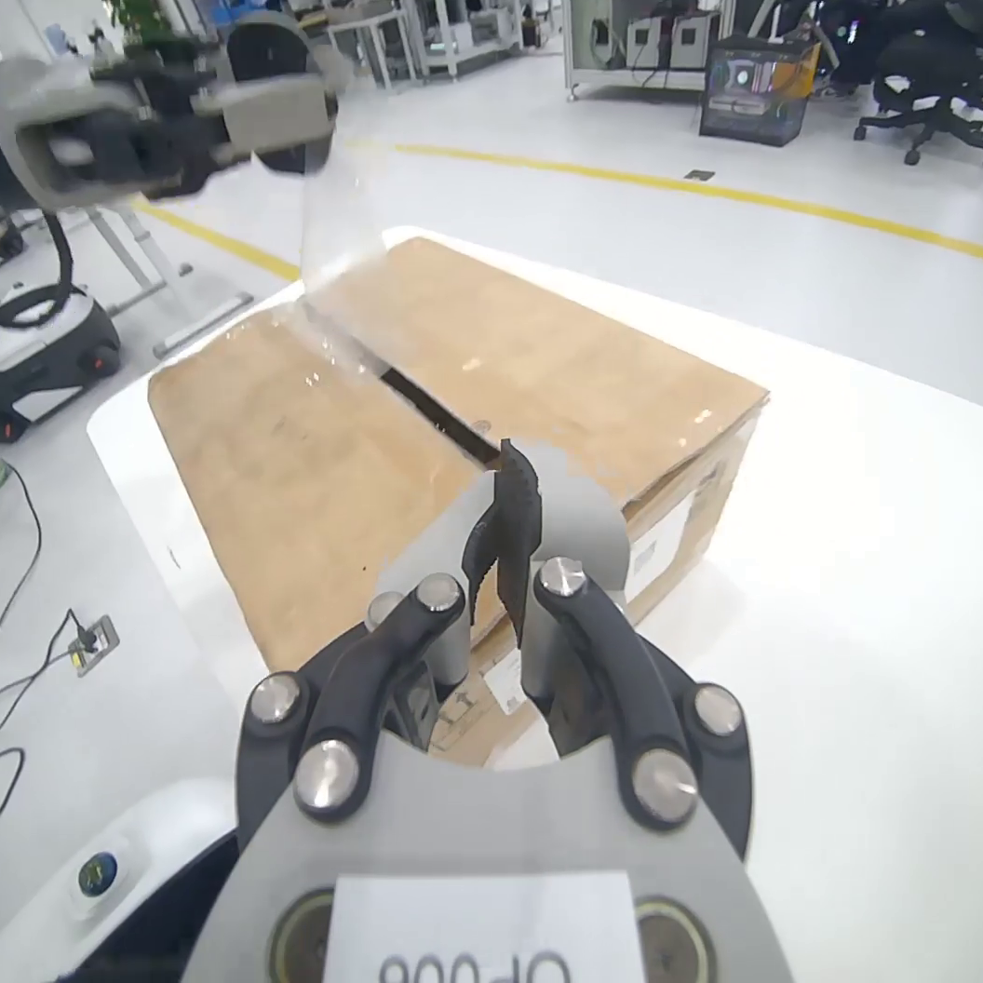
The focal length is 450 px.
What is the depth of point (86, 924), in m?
0.44
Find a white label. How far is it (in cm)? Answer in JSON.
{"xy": [557, 926], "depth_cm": 4.4}
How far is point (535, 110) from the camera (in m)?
2.93
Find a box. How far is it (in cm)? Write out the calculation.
Location: (309, 469)
Endpoints: (182, 478), (765, 392)
Apparent size = sqrt((765 - 182)^2 + (478 - 392)^2) = 589 px
Actual size ≈ 29.9 cm
Depth = focal length * actual size / apparent size = 450 * 29.9 / 589 = 22.8 cm
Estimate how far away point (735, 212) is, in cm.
175.7
